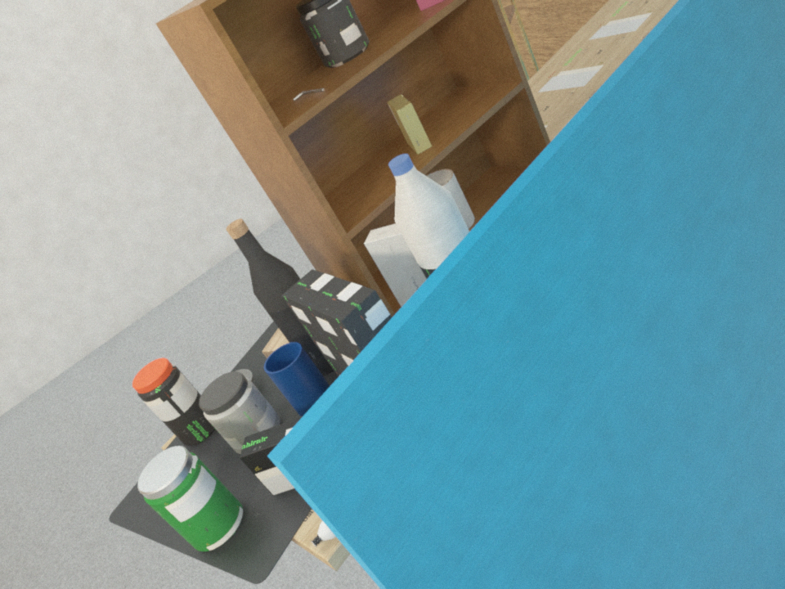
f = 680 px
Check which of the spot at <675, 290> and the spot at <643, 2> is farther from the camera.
The spot at <643, 2>
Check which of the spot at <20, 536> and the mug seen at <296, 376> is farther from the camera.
The spot at <20, 536>
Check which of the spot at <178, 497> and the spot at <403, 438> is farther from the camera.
The spot at <178, 497>
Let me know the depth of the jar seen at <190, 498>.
About 35.5 in
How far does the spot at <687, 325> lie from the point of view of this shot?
About 39.4 in
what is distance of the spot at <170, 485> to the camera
About 34.9 in
